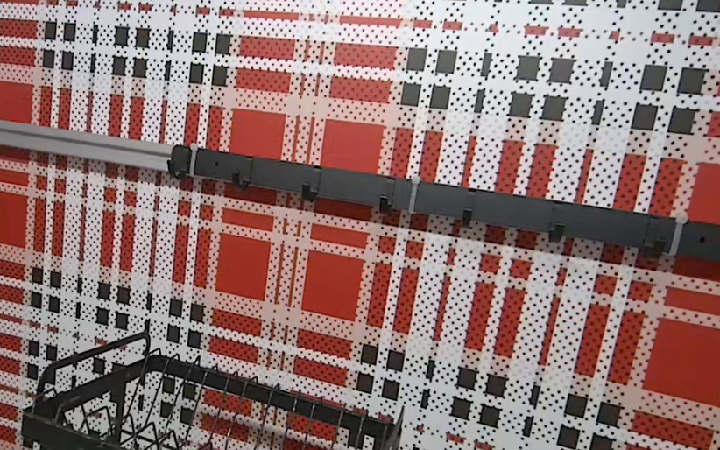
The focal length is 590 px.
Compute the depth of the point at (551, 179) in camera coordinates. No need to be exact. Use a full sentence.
Judging by eye, the point at (551, 179) is 64 cm from the camera.
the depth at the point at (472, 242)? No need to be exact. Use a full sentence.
From the lens, the point at (472, 242) is about 66 cm away.
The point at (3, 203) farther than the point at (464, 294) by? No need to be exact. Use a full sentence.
The depth gap between the point at (464, 294) and the farther point at (3, 203) is 10 cm.
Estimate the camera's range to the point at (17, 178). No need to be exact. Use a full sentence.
The picture puts the point at (17, 178) at a depth of 76 cm.
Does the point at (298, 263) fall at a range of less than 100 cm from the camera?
yep
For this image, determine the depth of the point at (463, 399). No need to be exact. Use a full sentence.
Relative to the camera, the point at (463, 399) sits at a depth of 67 cm.
